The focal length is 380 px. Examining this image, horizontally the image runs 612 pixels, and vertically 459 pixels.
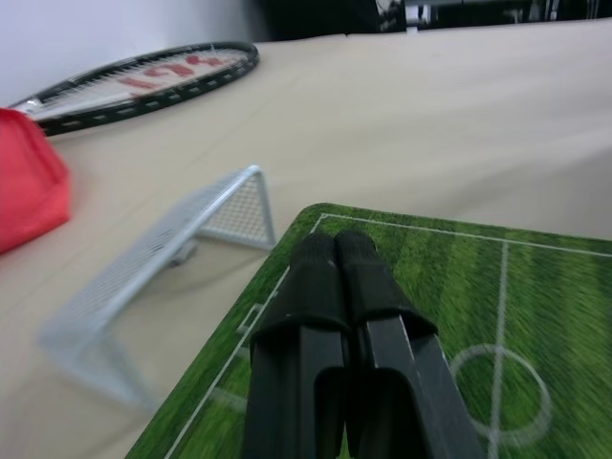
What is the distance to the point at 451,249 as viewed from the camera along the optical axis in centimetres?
17.9

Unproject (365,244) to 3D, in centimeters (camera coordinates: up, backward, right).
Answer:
(-0.3, -8.6, 1.4)

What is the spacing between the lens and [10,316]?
0.218 metres

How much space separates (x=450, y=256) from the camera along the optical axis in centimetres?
17.6

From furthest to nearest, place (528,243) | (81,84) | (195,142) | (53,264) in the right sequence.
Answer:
(81,84) → (195,142) → (53,264) → (528,243)

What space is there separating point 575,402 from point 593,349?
0.94 inches

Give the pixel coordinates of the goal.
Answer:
(163, 278)

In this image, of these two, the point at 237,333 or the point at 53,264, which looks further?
the point at 53,264

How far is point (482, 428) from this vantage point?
0.384ft

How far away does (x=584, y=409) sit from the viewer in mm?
117

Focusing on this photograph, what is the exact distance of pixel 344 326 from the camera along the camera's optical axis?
0.063 metres

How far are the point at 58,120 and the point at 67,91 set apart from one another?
163 mm

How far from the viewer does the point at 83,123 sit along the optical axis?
401 mm

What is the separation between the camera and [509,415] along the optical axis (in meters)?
0.119

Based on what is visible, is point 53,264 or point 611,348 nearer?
point 611,348

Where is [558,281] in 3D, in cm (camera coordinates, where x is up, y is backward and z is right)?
(-2.1, -15.7, 10.6)

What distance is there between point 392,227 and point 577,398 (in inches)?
4.16

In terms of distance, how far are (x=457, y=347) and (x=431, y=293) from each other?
2.7 cm
